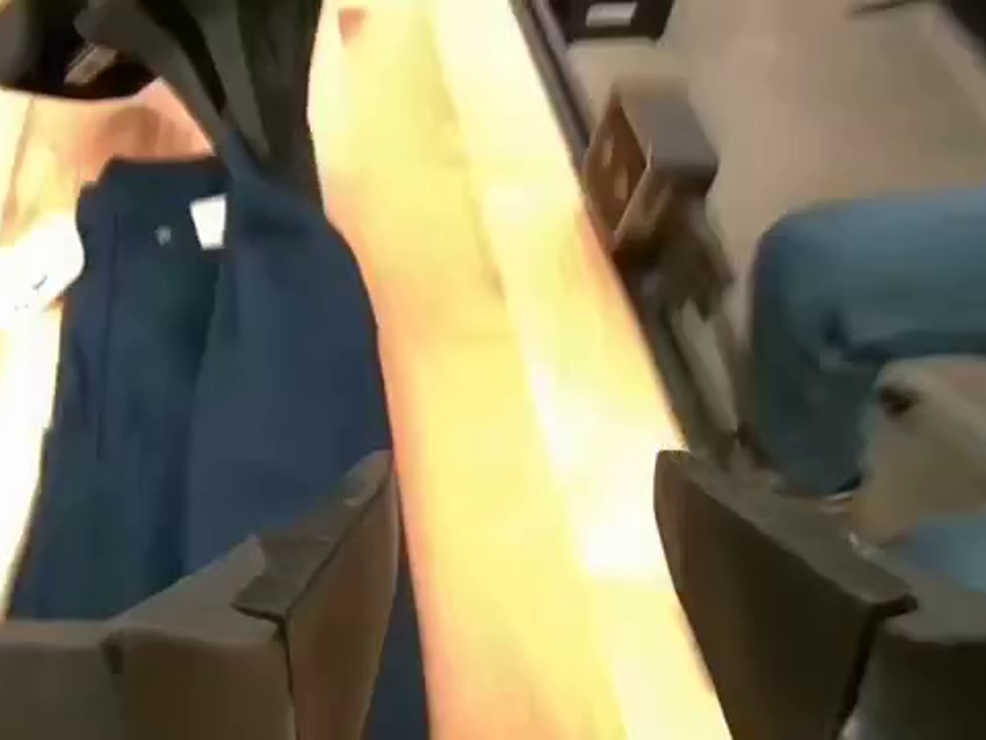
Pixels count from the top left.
> The small white tag @ (208, 208) is the target. How far do I shift sideways and vertically to align in inches?
That's 4.5 inches left and 1.1 inches up.
> What's the approach distance from the fingertips to the small white tag @ (208, 208) in inches?
Around 6.9 inches to go.
